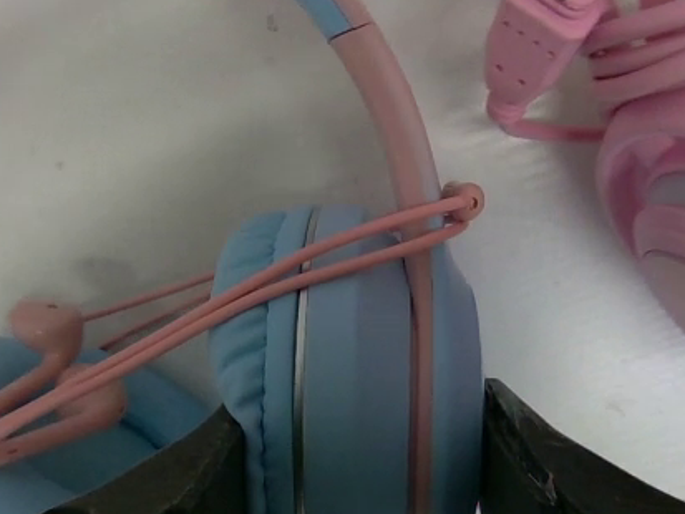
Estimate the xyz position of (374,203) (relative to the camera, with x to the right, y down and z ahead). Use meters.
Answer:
(0.008, -0.014, 0.178)

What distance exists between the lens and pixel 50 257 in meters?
0.194

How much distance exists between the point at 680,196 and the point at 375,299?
0.058 metres

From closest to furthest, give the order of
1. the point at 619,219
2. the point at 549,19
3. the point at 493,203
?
the point at 549,19 → the point at 619,219 → the point at 493,203

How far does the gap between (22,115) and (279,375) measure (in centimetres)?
12.5

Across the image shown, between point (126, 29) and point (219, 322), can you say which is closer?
point (219, 322)

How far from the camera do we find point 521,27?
0.110m

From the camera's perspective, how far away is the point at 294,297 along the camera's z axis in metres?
0.111

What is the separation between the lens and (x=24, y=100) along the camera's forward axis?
7.25 inches

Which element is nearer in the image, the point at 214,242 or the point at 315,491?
the point at 315,491

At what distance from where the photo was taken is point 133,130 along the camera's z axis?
18.2cm

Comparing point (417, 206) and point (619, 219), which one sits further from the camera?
point (619, 219)

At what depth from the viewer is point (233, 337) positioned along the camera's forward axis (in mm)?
112

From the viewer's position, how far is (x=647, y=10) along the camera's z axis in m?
0.103

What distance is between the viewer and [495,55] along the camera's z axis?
0.120 metres

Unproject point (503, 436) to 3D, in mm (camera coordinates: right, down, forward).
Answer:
(26, 30, 104)

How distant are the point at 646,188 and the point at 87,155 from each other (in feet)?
0.474

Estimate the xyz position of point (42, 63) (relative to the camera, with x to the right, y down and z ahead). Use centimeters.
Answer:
(-8.0, -5.2, 18.1)

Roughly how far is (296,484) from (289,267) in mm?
37

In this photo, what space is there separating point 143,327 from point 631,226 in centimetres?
13.8

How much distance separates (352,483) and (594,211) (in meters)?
0.104

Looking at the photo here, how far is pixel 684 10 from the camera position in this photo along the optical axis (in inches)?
3.88

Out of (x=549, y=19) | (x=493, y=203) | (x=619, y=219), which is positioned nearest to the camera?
(x=549, y=19)
